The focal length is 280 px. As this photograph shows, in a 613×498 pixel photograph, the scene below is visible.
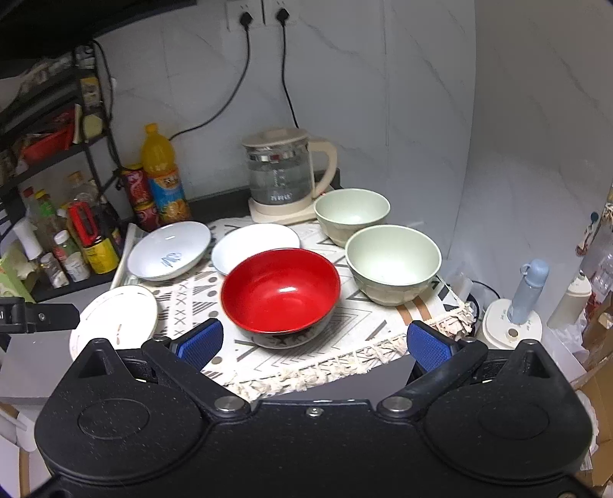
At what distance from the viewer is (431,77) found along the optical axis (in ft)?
2.35

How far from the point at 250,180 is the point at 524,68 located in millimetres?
871

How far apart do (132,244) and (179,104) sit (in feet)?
1.15

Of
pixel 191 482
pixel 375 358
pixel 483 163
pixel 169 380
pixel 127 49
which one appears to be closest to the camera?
pixel 191 482

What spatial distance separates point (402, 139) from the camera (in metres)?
0.82

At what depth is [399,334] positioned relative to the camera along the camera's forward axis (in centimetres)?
39.5

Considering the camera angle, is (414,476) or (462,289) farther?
(462,289)

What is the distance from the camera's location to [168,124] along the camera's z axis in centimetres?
58.3

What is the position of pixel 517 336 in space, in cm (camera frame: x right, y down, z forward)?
(54.5, 22.8, 59.9)

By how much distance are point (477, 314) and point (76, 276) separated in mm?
1156

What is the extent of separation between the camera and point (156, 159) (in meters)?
0.54

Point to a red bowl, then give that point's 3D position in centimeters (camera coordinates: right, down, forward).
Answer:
(279, 291), at (-5.4, 6.3, 44.4)

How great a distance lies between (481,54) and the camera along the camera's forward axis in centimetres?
67.2

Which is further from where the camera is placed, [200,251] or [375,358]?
[200,251]

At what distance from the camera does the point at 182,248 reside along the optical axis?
0.59 m

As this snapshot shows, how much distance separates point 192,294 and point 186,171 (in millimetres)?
362

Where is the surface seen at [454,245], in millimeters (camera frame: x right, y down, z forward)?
(623, -27, 1160)

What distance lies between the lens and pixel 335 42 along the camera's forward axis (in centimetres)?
59.0
